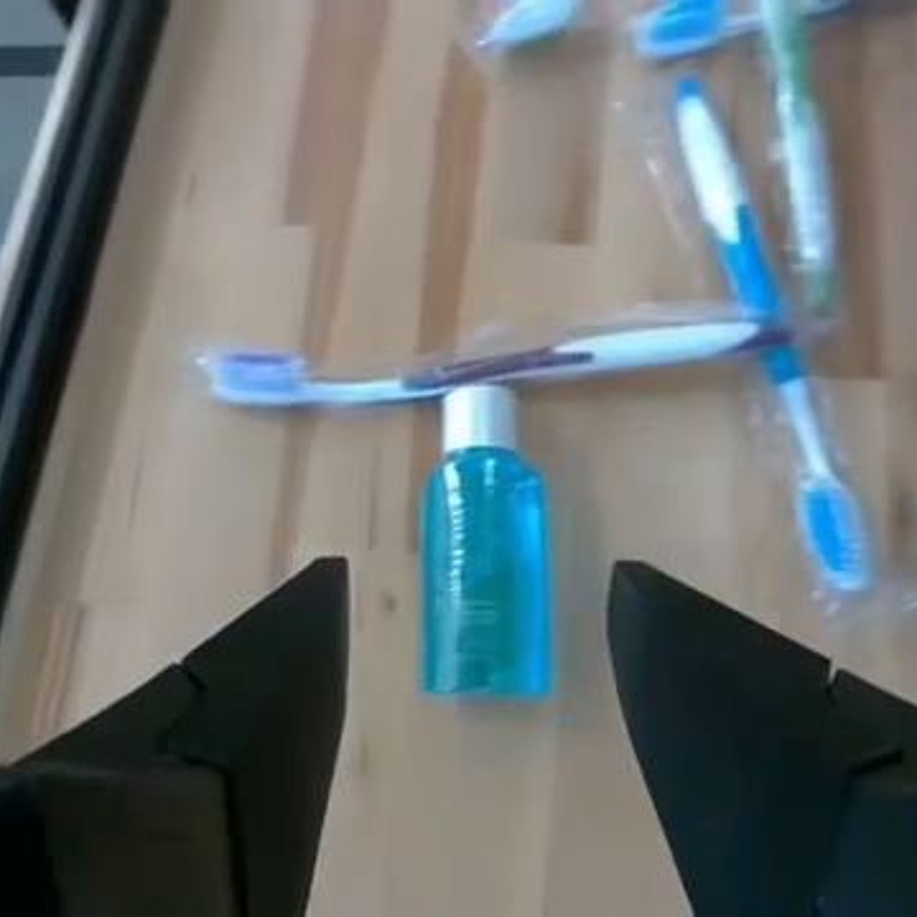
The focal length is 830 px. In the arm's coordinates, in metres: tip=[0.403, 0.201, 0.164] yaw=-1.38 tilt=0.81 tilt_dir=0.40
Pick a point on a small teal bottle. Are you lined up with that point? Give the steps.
Small teal bottle: at (490, 653)
Spot straight below the gripper: (560, 740)
Error right in the picture ≈ -0.015 m
Error up in the picture ≈ 0.021 m
Picture right, in the arm's axes = (cos(yaw), sin(yaw)) = (cos(-1.38), sin(-1.38)) = (0.190, -0.982)
Picture up, in the arm's axes = (-sin(yaw), cos(yaw)) = (0.982, 0.190)
Move = error right · picture right + error up · picture up = -0.015 · (0.190, -0.982) + 0.021 · (0.982, 0.190) = (0.018, 0.019) m
New position = tip + move = (0.403, 0.201) + (0.018, 0.019) = (0.421, 0.220) m
Distance to move = √(0.018² + 0.019²) = 0.026 m
Lined up (within 0.02 m)? 0.026 ≥ 0.02, so no
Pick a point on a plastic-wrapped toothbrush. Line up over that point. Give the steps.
Plastic-wrapped toothbrush: at (255, 378)
Spot straight below the gripper: (560, 740)
Error right in the picture ≈ -0.089 m
Error up in the picture ≈ 0.114 m
Picture right, in the arm's axes = (cos(yaw), sin(yaw)) = (cos(-1.38), sin(-1.38)) = (0.190, -0.982)
Picture up, in the arm's axes = (-sin(yaw), cos(yaw)) = (0.982, 0.190)
Move = error right · picture right + error up · picture up = -0.089 · (0.190, -0.982) + 0.114 · (0.982, 0.190) = (0.095, 0.109) m
New position = tip + move = (0.403, 0.201) + (0.095, 0.109) = (0.498, 0.310) m
Distance to move = √(0.095² + 0.109²) = 0.145 m
Lined up before moving (within 0.02 m)? 0.145 ≥ 0.02, so no
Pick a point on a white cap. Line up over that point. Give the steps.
White cap: at (477, 406)
Spot straight below the gripper: (560, 740)
Error right in the picture ≈ -0.016 m
Error up in the picture ≈ 0.095 m
Picture right, in the arm's axes = (cos(yaw), sin(yaw)) = (cos(-1.38), sin(-1.38)) = (0.190, -0.982)
Picture up, in the arm's axes = (-sin(yaw), cos(yaw)) = (0.982, 0.190)
Move = error right · picture right + error up · picture up = -0.016 · (0.190, -0.982) + 0.095 · (0.982, 0.190) = (0.090, 0.034) m
New position = tip + move = (0.403, 0.201) + (0.090, 0.034) = (0.493, 0.235) m
Distance to move = √(0.090² + 0.034²) = 0.096 m
Lined up before moving (within 0.02 m)? 0.096 ≥ 0.02, so no
